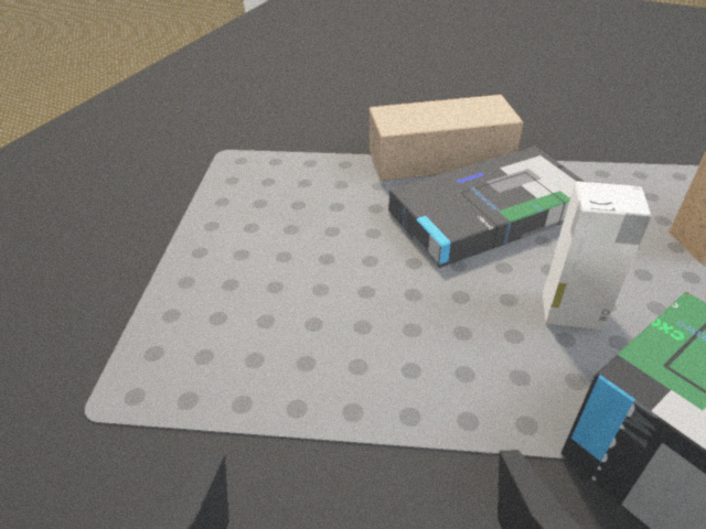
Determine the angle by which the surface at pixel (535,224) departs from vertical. 0°.
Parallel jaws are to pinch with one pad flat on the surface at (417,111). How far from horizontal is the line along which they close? 90°.
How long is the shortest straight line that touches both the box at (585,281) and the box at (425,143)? 5.4 inches.
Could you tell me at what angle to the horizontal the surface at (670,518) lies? 90°.
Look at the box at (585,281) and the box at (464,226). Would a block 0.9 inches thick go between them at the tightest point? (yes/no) Yes.
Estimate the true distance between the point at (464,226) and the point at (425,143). 3.5 inches.
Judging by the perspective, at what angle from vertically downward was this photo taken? 48°.
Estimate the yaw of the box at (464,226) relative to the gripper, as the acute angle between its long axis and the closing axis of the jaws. 25°.
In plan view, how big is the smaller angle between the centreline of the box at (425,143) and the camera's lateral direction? 9°.
